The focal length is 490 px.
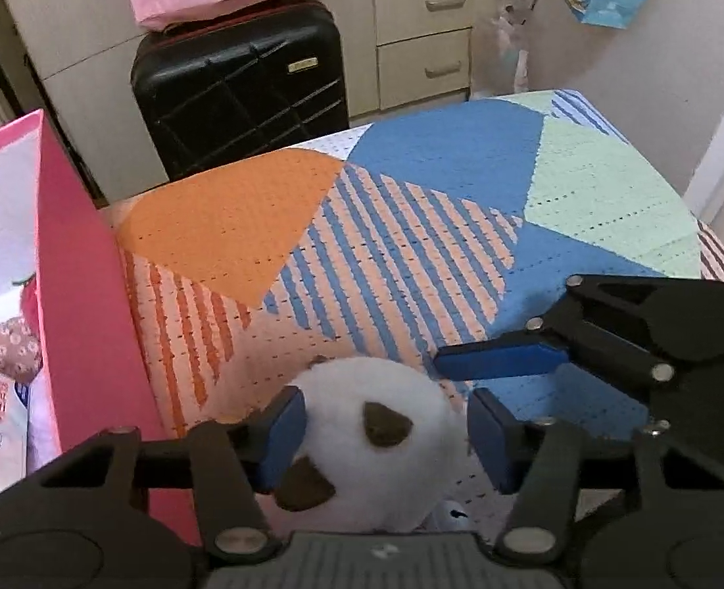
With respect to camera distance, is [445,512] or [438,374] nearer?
[445,512]

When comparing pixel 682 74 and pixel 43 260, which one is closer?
pixel 43 260

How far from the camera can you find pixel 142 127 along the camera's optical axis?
92.4cm

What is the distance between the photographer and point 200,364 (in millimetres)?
242

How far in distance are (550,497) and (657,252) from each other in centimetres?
25.6

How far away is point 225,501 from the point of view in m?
0.07

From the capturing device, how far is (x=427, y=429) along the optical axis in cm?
15.5

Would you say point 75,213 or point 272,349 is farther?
point 272,349

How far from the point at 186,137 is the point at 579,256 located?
0.69 m

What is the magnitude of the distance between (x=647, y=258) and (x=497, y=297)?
0.10 m

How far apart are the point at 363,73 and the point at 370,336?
0.97 meters

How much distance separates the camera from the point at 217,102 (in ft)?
2.38

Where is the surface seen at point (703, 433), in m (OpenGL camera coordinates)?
(0.101, -0.042, -0.116)

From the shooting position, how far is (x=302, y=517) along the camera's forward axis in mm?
143

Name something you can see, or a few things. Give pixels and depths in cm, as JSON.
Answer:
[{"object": "black suitcase", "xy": [239, 95], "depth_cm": 73.0}, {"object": "patterned bed cover", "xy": [442, 174], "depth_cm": 30.6}, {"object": "round white plush toy", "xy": [370, 437], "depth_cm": 15.0}, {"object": "pink box", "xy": [81, 306], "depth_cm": 17.3}]

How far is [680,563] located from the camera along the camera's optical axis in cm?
4.8

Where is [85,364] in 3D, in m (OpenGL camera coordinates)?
(-0.100, -0.026, -0.155)

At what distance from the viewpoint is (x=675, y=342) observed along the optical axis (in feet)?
0.47
